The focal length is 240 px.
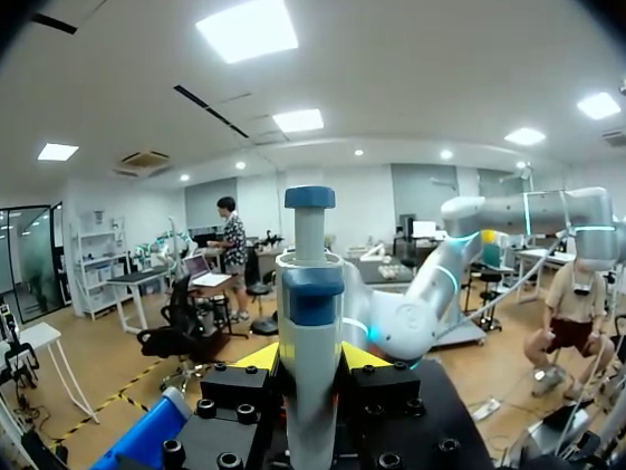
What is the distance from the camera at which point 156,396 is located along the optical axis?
1.241m

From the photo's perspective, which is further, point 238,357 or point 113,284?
point 113,284

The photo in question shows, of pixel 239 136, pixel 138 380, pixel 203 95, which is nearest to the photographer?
pixel 138 380

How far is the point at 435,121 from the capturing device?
9.210 feet

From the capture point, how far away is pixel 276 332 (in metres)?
1.852

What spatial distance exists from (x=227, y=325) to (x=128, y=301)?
277.5 centimetres

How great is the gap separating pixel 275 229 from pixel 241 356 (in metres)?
3.701

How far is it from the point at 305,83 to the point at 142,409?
3.203 metres

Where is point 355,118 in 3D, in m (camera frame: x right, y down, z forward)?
(0.586, -1.615, 2.969)

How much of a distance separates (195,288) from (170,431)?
1.883 m

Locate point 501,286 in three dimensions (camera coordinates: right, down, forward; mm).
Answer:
(3380, 822, 3169)

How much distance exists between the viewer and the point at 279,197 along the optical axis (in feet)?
17.892

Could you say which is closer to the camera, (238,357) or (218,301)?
(238,357)

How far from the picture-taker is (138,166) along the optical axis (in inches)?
133.03

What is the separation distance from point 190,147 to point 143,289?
3.175m

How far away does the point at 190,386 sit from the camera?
1.436m

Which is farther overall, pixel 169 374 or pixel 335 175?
pixel 335 175

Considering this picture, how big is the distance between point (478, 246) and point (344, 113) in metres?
2.794

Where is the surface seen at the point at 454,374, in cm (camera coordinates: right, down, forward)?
(117.2, 110.3, 142.7)

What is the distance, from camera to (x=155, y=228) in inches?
186.46

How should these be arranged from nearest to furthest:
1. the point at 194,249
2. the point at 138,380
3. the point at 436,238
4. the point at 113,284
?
the point at 138,380 < the point at 113,284 < the point at 194,249 < the point at 436,238

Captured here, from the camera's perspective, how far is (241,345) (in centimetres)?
223.2

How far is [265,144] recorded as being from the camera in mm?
3720
